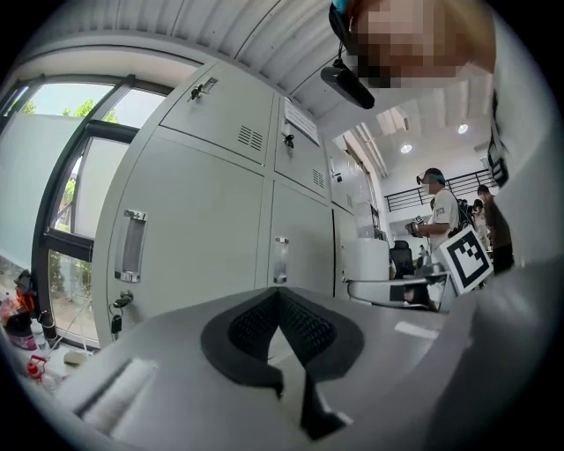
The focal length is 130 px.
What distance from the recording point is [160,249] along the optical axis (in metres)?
0.164

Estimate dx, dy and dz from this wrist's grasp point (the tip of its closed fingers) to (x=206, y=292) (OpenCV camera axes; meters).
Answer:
(-0.135, 0.064, 0.087)

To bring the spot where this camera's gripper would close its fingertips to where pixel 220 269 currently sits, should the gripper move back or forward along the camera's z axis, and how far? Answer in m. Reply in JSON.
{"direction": "forward", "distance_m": 0.111}

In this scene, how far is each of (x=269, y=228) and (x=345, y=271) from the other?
40.7 centimetres

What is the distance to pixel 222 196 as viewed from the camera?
9.63 inches

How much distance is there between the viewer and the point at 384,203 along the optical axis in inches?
211.24

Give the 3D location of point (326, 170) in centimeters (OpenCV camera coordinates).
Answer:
(20.3, -23.8, 54.9)

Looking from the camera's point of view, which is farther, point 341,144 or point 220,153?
point 341,144

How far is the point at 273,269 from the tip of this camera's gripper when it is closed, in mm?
192

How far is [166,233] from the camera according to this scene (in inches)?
6.80

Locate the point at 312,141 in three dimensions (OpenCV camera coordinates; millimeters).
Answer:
(140, -365, 524)

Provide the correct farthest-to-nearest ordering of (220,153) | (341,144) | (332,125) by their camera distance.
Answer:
(341,144), (332,125), (220,153)

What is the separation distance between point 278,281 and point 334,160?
0.647 metres

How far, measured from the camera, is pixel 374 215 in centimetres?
488.4

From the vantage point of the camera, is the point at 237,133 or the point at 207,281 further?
the point at 237,133

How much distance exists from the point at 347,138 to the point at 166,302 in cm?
549.6

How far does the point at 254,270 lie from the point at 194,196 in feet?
0.602

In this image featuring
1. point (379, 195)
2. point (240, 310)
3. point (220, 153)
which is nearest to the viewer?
point (240, 310)

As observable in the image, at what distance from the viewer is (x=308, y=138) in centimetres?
50.8

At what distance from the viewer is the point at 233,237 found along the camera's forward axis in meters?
0.246

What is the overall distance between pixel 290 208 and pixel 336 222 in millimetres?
256

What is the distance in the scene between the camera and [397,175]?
4.972 m

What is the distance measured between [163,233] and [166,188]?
76 millimetres

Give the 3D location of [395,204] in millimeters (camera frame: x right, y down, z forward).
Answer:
(5398, -904, 5105)

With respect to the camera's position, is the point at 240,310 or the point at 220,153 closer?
the point at 240,310

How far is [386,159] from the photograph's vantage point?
16.534 feet

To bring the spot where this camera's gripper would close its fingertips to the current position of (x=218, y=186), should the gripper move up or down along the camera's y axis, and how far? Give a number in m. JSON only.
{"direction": "up", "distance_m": 0.127}
